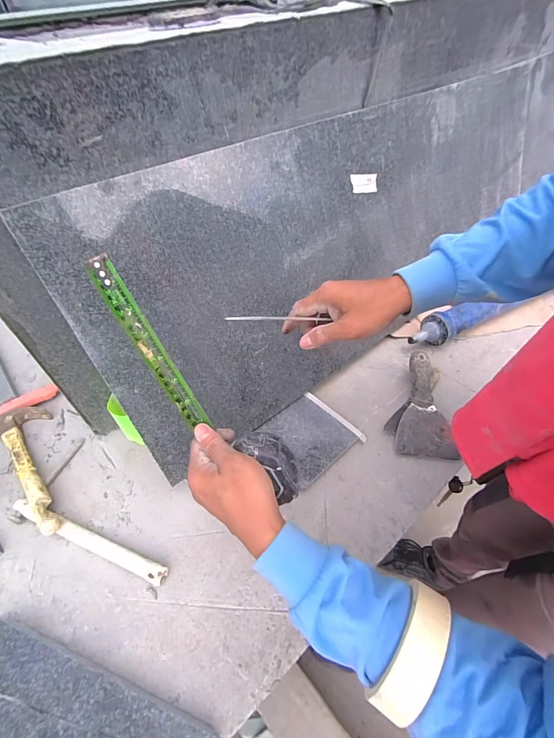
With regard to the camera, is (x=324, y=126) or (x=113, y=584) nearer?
(x=113, y=584)

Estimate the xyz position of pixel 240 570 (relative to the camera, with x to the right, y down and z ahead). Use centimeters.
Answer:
(-4.9, 26.8, 40.4)

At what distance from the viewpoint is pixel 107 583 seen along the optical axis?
15.27 inches

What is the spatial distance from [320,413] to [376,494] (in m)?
0.150

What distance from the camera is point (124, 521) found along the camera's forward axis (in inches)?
17.43

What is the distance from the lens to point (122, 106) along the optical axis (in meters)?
0.333

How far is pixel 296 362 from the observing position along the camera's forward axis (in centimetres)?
54.3

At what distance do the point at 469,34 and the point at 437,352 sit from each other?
0.566 meters

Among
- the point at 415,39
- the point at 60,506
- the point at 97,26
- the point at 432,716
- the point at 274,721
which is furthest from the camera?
the point at 97,26

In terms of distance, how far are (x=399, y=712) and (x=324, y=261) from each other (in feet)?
1.698

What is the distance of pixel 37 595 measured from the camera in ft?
1.236

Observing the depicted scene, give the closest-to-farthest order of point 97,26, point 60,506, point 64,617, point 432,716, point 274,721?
point 432,716 → point 64,617 → point 60,506 → point 274,721 → point 97,26

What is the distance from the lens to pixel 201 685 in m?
0.327

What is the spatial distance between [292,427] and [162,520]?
244mm

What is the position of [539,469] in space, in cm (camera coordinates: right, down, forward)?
(20.3, 8.1, 26.5)

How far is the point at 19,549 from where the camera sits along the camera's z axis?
0.411 metres

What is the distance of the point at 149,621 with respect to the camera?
363 mm

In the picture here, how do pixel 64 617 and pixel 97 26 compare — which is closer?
pixel 64 617

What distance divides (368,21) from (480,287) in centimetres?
40.4

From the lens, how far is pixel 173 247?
0.388m

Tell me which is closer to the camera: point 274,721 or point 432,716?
point 432,716

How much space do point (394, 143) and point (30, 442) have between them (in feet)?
2.620

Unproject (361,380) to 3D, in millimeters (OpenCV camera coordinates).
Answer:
(155, 28, 630)
